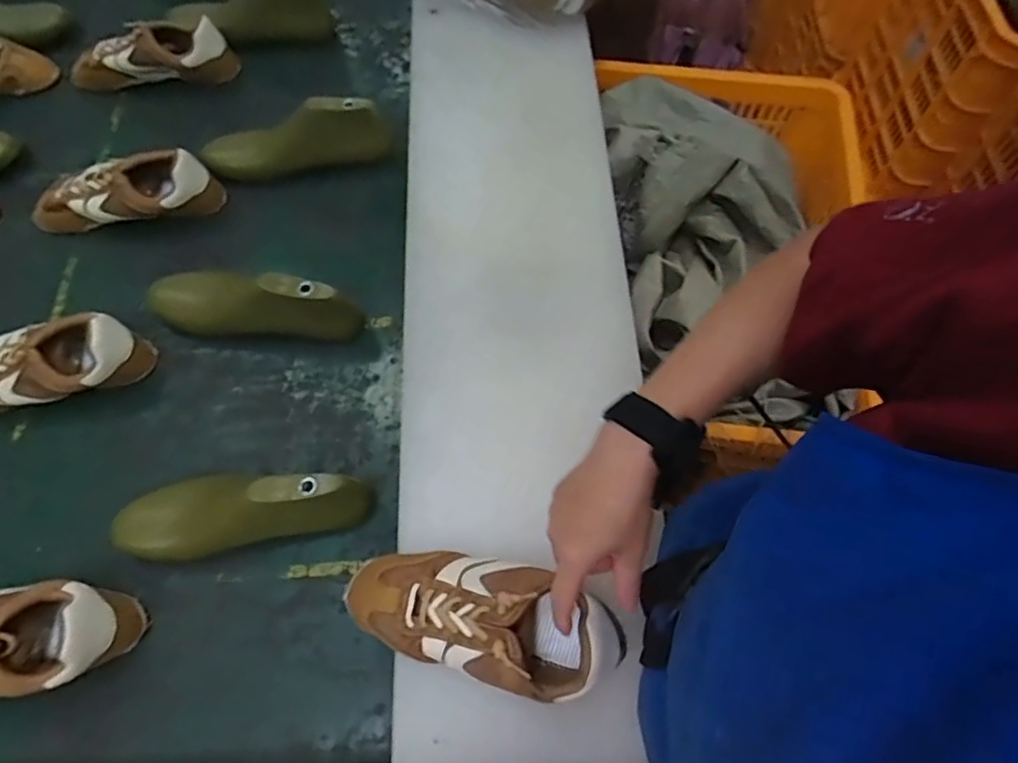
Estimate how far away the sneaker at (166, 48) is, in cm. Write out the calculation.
Edges: (71, 69), (238, 58)
Real size across the line of sight ≈ 23.8 cm
Size in pixels = √((238 − 71)² + (69 − 58)²) = 167 px
Focal length ≈ 610 px
Depth = focal length × real size ÷ size in pixels = 610 × 23.8 ÷ 167 = 86.9 cm
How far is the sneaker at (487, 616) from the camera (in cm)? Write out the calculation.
Edges: (355, 572), (619, 663)
Real size across the line of sight ≈ 22.8 cm
Size in pixels = √((619 − 355)² + (663 − 572)²) = 279 px
Depth = focal length × real size ÷ size in pixels = 610 × 22.8 ÷ 279 = 49.8 cm
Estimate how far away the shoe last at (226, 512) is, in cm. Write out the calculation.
Edges: (111, 539), (372, 485)
Real size across the line of sight ≈ 25.2 cm
Size in pixels = √((372 − 111)² + (539 − 485)²) = 267 px
Depth = focal length × real size ÷ size in pixels = 610 × 25.2 ÷ 267 = 57.6 cm
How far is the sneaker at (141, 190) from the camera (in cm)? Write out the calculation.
Edges: (32, 214), (225, 187)
Real size across the line of sight ≈ 23.9 cm
Size in pixels = √((225 − 32)² + (214 − 187)²) = 195 px
Depth = focal length × real size ÷ size in pixels = 610 × 23.9 ÷ 195 = 74.8 cm
